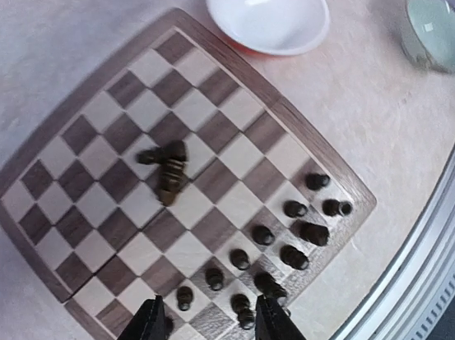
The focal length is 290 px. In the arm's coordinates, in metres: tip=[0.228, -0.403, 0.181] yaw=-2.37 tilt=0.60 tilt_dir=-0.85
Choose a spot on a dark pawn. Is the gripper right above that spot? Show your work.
Dark pawn: at (240, 304)
Spot straight below the gripper: (203, 252)
Gap right in the picture ≈ 0.031 m
Gap up in the picture ≈ -0.048 m
Picture right, in the arm's axes = (cos(yaw), sin(yaw)) = (cos(-2.37), sin(-2.37)) = (-0.717, -0.697)
Picture up, in the arm's axes = (-sin(yaw), cos(yaw)) = (0.697, -0.717)
Move = gap right * picture right + gap up * picture up = 0.031 * (-0.717, -0.697) + (-0.048) * (0.697, -0.717) = (-0.056, 0.013) m
Goal = tip + move = (0.228, -0.403) + (-0.056, 0.013) = (0.172, -0.390) m
Length of the move = sqrt((-0.056)^2 + 0.013^2) = 0.057 m
Lined up (within 0.02 m)? 0.057 >= 0.02, so no
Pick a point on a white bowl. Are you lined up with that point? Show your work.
White bowl: at (273, 11)
Spot straight below the gripper: (203, 252)
Gap right in the picture ≈ 0.081 m
Gap up in the picture ≈ 0.241 m
Picture right, in the arm's axes = (cos(yaw), sin(yaw)) = (cos(-2.37), sin(-2.37)) = (-0.717, -0.697)
Picture up, in the arm's axes = (-sin(yaw), cos(yaw)) = (0.697, -0.717)
Move = gap right * picture right + gap up * picture up = 0.081 * (-0.717, -0.697) + 0.241 * (0.697, -0.717) = (0.110, -0.229) m
Goal = tip + move = (0.228, -0.403) + (0.110, -0.229) = (0.338, -0.632) m
Length of the move = sqrt(0.110^2 + (-0.229)^2) = 0.254 m
Lined up (within 0.02 m)? 0.254 >= 0.02, so no
